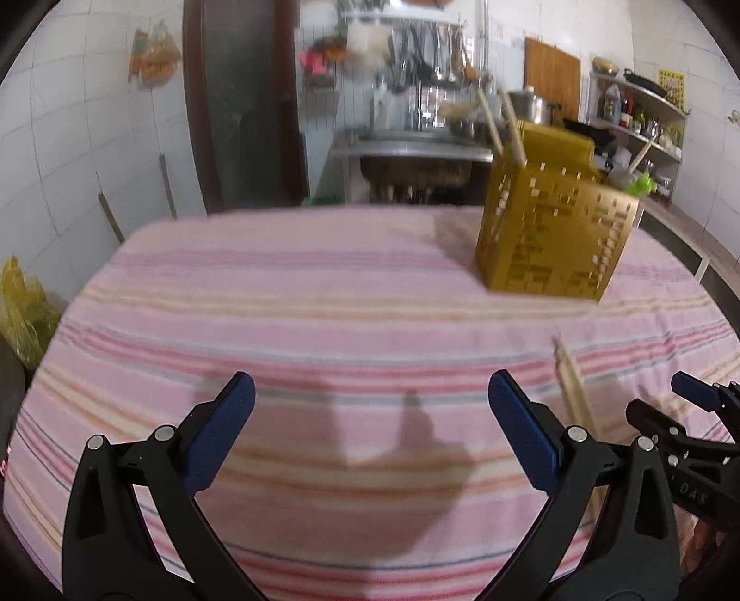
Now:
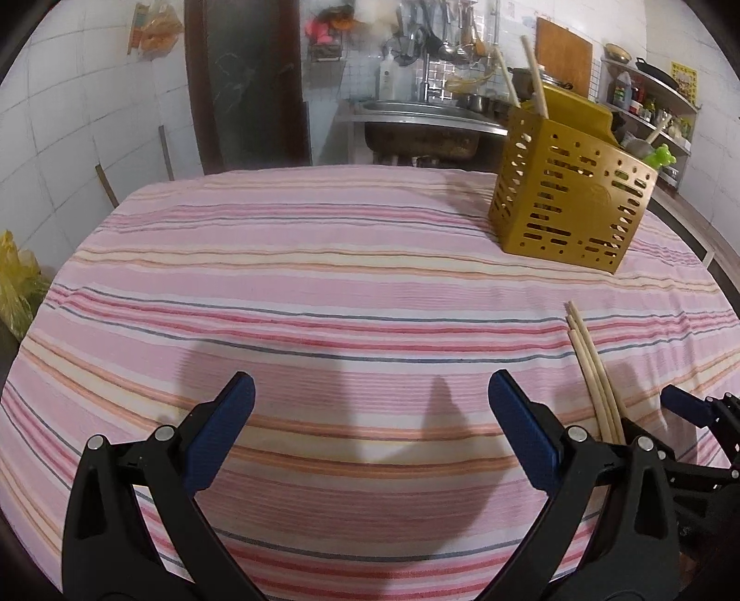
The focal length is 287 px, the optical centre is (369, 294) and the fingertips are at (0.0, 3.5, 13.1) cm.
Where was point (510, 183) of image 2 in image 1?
[492, 226]
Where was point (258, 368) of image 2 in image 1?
[261, 407]
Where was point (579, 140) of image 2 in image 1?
[557, 182]
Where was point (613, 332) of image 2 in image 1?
[593, 362]
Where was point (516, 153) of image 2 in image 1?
[498, 197]
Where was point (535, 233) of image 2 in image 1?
[517, 272]
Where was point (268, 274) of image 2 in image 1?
[270, 322]
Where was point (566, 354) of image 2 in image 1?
[545, 388]
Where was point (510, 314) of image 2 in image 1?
[491, 353]
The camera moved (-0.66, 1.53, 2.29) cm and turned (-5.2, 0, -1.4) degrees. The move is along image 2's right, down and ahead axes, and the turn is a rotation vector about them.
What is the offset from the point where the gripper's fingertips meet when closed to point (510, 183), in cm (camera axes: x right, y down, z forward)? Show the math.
In image 1: (492, 226)
Lens distortion: too large to triangulate
Depth by eye ~ 22.5 cm
Right of the camera ~ 12.8 cm
Down from the camera ~ -10.1 cm
From the fingertips = (right, down, depth) - fingertips = (12.8, -10.1, 22.5) - (0.0, 3.5, 13.1) = (12.8, -13.6, 9.4) cm
Between the fingers? no
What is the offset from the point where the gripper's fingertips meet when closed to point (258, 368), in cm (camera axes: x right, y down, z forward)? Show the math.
In image 1: (261, 407)
Lens distortion: too large to triangulate
Depth by eye ~ 14.9 cm
Right of the camera ~ -6.3 cm
Down from the camera ~ 4.2 cm
From the fingertips = (right, down, depth) - fingertips = (-6.3, 4.2, 14.9) - (0.0, 3.5, 13.1) = (-6.3, 0.7, 1.8) cm
Between the fingers? no
